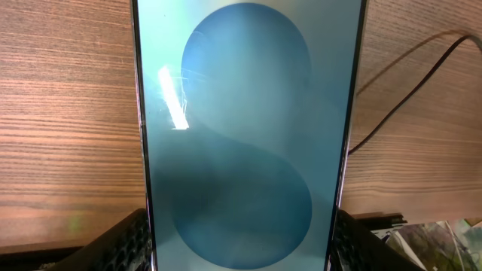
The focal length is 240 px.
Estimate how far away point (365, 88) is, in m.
0.256
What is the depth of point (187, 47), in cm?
7.3
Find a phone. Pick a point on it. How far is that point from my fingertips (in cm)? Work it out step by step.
Where the fingertips would meet: pixel (239, 222), depth ≈ 9.5 cm
Phone: pixel (246, 64), depth ≈ 7.5 cm
Ahead = object depth − fingertip depth = 7.5 − 9.5 = -2.0 cm
Right of the fingertips ≈ 0.3 cm
Down from the fingertips ≈ -5.6 cm
Total distance = √(ahead² + right² + down²) = √((-2.0)² + 0.3² + (-5.6)²) = 6.0 cm
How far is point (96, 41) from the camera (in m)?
0.170
